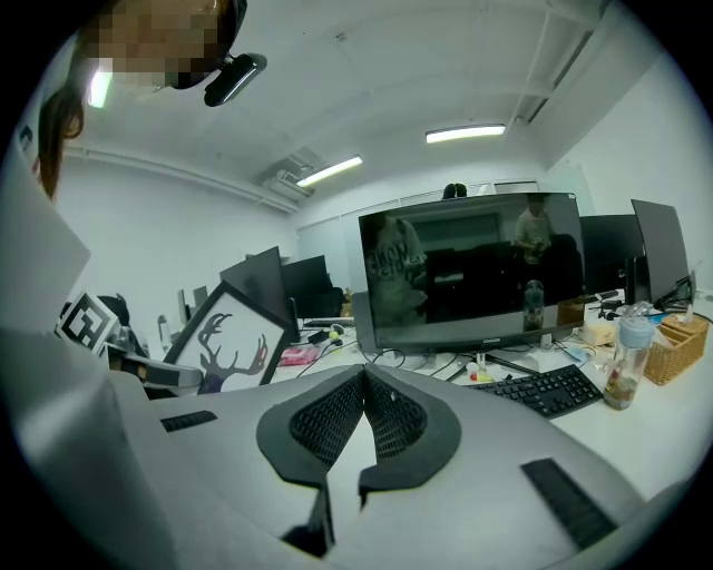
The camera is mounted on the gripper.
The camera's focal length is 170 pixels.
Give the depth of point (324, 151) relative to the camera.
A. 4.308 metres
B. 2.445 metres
B. 2.445 metres
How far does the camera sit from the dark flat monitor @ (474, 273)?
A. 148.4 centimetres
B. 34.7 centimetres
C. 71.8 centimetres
B. 34.7 centimetres
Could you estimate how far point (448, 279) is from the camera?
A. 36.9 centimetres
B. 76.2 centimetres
A. 36.9 centimetres
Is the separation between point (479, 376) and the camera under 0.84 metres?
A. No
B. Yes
B. Yes
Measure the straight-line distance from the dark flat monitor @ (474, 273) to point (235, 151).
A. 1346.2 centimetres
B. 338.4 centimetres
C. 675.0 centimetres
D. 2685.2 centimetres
B. 338.4 centimetres
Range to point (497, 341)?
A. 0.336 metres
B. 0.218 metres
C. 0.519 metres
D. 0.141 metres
A. 0.336 metres
